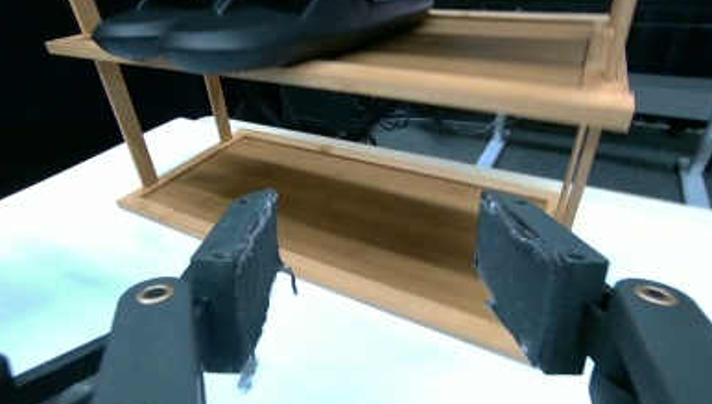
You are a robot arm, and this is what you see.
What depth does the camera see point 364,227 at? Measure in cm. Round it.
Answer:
41 cm.
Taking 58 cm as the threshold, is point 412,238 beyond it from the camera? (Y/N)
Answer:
N.
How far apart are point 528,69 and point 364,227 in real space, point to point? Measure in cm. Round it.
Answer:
22 cm.
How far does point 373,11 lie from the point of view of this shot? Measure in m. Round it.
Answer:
0.28 m.
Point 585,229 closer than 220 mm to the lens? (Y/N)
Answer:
N.
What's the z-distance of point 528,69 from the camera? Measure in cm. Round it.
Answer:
23 cm.
